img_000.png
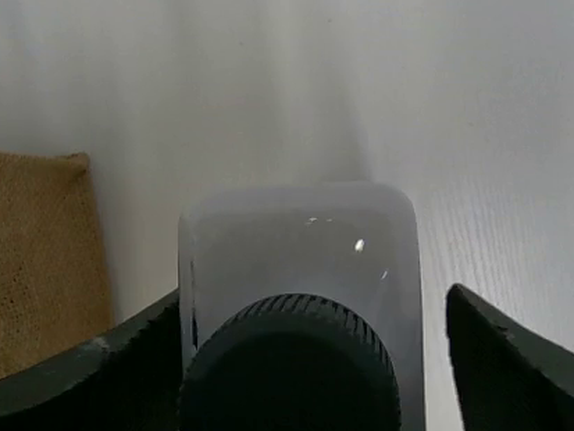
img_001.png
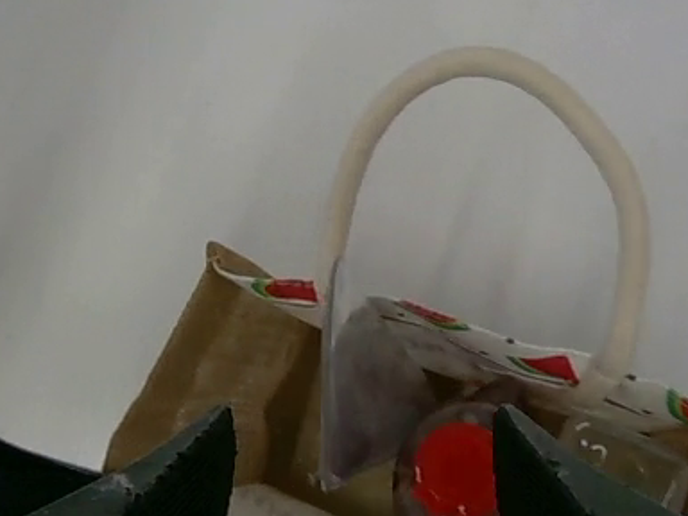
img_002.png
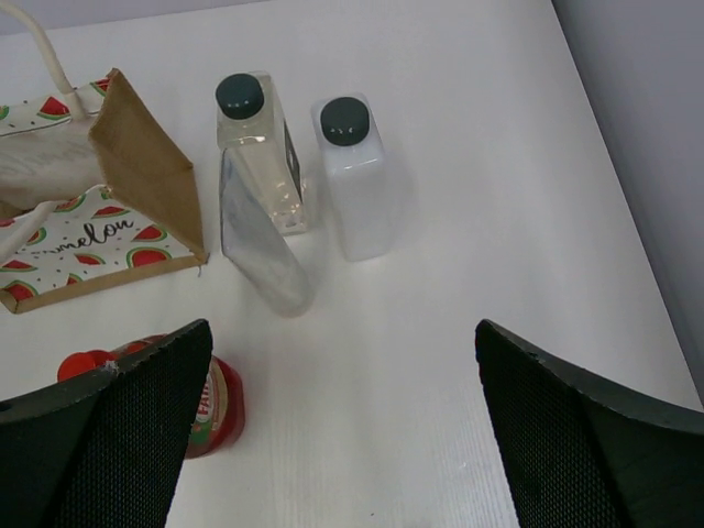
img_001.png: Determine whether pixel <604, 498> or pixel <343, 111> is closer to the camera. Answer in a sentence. Pixel <604, 498> is in front.
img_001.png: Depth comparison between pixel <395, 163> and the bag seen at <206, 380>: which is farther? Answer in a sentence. That would be pixel <395, 163>.
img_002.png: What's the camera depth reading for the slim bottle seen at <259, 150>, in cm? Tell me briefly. 33.7 cm, roughly.
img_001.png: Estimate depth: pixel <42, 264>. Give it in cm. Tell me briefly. About 47.8 cm.
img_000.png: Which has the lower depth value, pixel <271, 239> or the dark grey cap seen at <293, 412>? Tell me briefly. The dark grey cap seen at <293, 412>, I think.
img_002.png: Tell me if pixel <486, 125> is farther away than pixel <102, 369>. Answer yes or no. yes
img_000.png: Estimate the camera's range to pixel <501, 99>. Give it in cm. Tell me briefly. Depth: 24.7 cm.
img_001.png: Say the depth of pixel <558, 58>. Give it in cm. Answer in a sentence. Pixel <558, 58> sits about 45.3 cm away.
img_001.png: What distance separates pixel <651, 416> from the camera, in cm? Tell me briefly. Estimated at 24.9 cm.
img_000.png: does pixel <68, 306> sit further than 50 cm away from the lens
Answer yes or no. no
